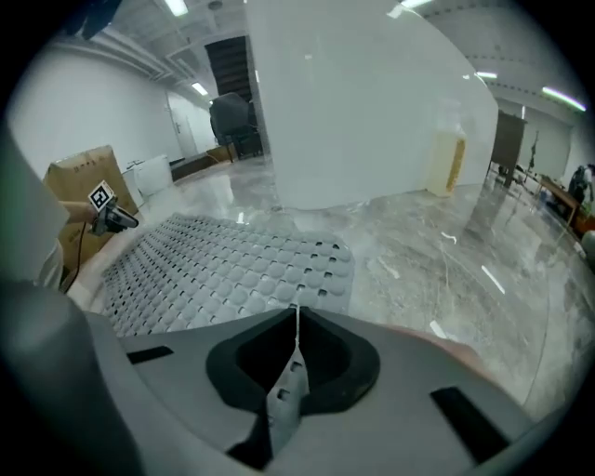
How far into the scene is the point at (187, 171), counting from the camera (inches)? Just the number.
80.5
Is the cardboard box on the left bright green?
No, it's brown.
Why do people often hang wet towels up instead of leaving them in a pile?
Hanging them lets air reach more of the fabric, so they dry faster and are less likely to smell musty.
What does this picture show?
It shows a fisheye view of a gripper holding the edge of a gray bumpy mat on a glossy floor, with another marked device off to the left.
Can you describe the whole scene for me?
A gray bumpy mat is spread on a shiny, marbled floor in a large indoor room, with part of it caught in a gripper in the foreground. On the left, a hand-held device with a black-and-white square marker is near a cardboard box. White walls or panels stand behind, and there are lights on the ceiling.
